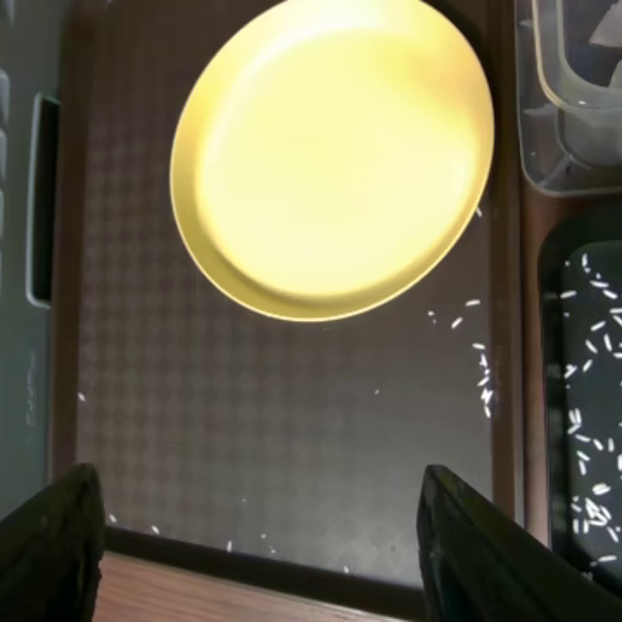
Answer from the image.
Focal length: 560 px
The plate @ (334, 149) — how much sideways and how much up or down to line up? In centimeters, please. Round it.

4 to the right, 2 up

How far away is the black tray @ (598, 235) from the hand's fingertips? In centimeters, please. Round it. Just the number.

24

How far must the end effector move forward until its tips are level with the plate? In centimeters, please. Round it. Just the number.

26

